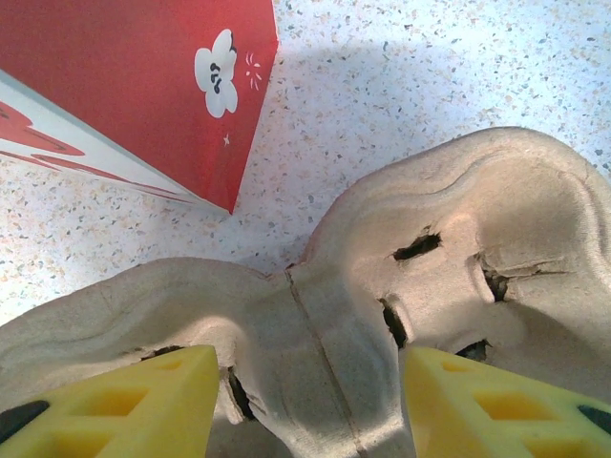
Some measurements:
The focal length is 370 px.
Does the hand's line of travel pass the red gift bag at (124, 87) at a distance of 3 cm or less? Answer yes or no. no
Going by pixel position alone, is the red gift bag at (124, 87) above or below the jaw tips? In the shot, the red gift bag at (124, 87) is above the jaw tips.
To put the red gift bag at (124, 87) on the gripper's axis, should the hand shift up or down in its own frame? You'd move up.
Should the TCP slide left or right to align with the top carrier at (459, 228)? Right, as far as I can tell.
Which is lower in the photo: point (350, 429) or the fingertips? Point (350, 429) is lower in the photo.
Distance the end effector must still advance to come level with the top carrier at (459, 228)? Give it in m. 0.070 m or so.
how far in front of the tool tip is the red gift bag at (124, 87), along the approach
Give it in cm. 2.6 cm from the fingertips.
